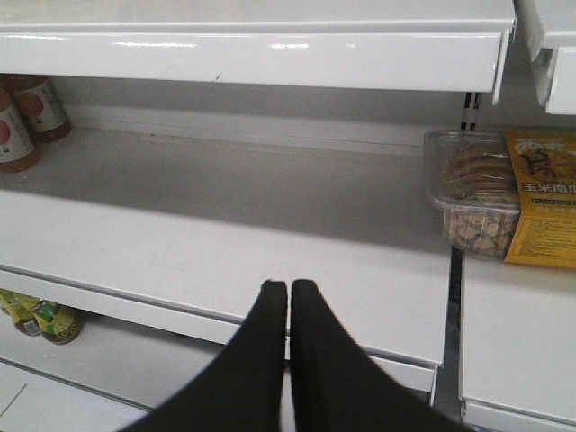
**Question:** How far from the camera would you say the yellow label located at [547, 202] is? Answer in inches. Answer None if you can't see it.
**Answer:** 16.6

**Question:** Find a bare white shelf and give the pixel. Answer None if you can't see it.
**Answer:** [226, 244]

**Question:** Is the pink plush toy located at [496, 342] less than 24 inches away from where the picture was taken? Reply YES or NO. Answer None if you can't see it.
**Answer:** None

